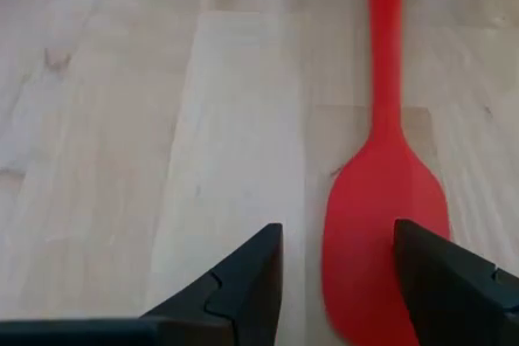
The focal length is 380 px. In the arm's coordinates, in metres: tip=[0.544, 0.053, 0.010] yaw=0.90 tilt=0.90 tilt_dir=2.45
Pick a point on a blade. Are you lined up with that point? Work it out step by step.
Blade: pixel (385, 223)
Spot straight below the gripper: (331, 245)
Gap right in the image ≈ 0.017 m
Gap up in the image ≈ 0.007 m
Image right, in the arm's axes = (cos(yaw), sin(yaw)) = (cos(0.90), sin(0.90)) = (0.622, 0.783)
Image up, in the arm's axes = (-sin(yaw), cos(yaw)) = (-0.783, 0.622)
Move = gap right × image right + gap up × image up = 0.017 × (0.622, 0.783) + 0.007 × (-0.783, 0.622) = (0.005, 0.018) m
Goal = tip + move = (0.544, 0.053) + (0.005, 0.018) = (0.549, 0.071) m
Distance to move = √(0.005² + 0.018²) = 0.019 m
Lined up (within 0.02 m)? 0.019 < 0.02, so yes
